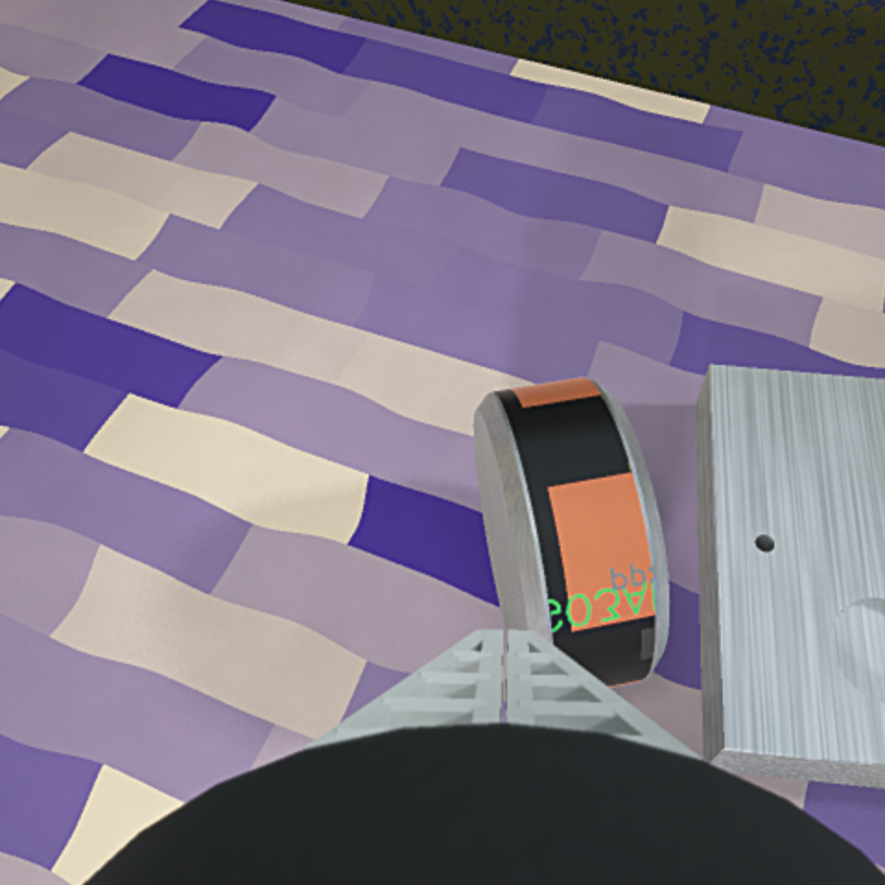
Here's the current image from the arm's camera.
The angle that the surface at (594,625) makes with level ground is 57 degrees.
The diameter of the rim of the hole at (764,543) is 0.006 metres.
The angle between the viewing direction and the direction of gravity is 33 degrees.
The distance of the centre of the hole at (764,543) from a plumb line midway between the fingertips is 0.107 metres.
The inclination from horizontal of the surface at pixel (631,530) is 29 degrees.
